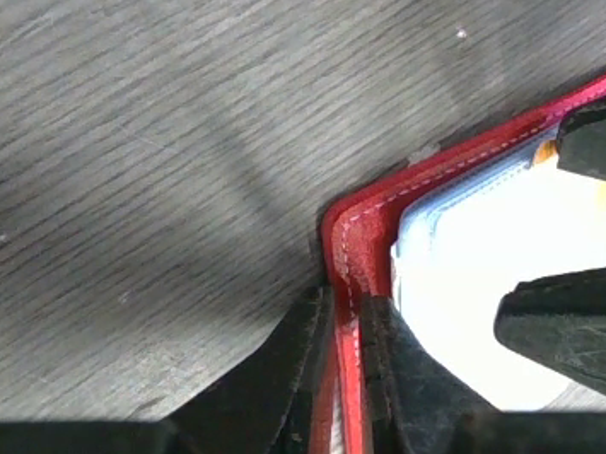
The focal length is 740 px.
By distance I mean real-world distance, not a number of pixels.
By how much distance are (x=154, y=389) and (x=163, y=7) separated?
0.07m

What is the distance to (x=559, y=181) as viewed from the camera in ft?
0.54

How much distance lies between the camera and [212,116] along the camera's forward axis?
0.12m

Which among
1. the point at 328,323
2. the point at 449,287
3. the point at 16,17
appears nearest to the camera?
the point at 16,17

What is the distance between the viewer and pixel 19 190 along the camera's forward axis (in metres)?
0.10

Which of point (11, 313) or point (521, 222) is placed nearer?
point (11, 313)

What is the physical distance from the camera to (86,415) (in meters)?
0.13

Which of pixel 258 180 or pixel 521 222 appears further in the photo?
pixel 521 222

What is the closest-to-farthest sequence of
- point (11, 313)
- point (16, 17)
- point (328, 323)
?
point (16, 17) → point (11, 313) → point (328, 323)

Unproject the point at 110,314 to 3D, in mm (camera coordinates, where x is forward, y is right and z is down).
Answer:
(124, -31, 14)

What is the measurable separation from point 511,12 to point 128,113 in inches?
3.11

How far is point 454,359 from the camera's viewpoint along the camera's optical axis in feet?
0.58

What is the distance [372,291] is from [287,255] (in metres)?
0.02

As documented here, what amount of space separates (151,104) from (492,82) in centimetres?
7.4

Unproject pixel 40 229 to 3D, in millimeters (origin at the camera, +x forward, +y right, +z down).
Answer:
(110, -38, 0)

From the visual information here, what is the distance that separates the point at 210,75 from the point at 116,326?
0.148 ft

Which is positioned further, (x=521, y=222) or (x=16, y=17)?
(x=521, y=222)

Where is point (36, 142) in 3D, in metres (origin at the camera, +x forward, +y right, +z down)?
(0.103, -0.036, -0.012)

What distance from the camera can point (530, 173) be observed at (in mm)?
157

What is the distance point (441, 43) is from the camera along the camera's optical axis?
0.14 metres

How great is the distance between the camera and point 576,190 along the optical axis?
6.62 inches

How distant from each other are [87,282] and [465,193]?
0.247ft

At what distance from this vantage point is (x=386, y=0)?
0.12 m
